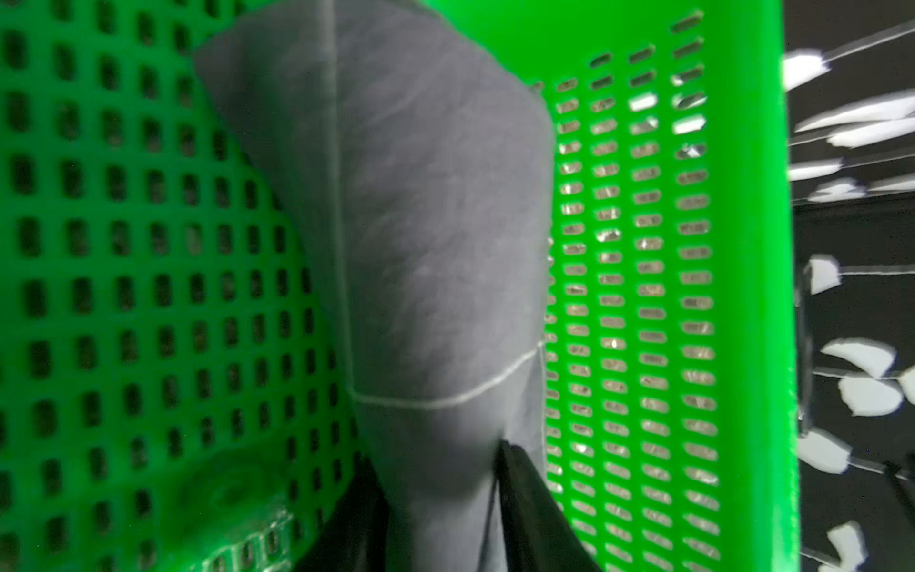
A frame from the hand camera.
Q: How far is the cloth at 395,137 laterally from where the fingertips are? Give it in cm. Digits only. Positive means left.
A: 1.1
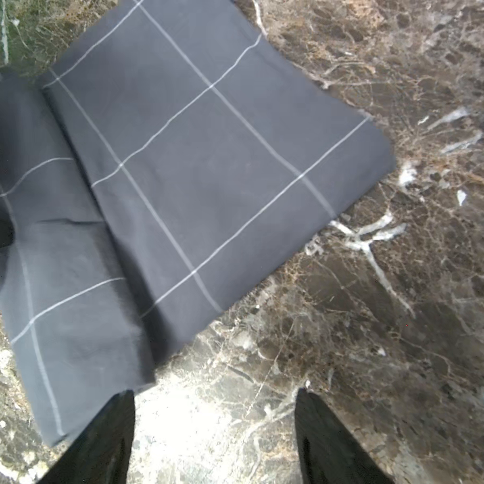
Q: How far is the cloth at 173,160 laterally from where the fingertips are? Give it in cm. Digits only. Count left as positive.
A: 2.9
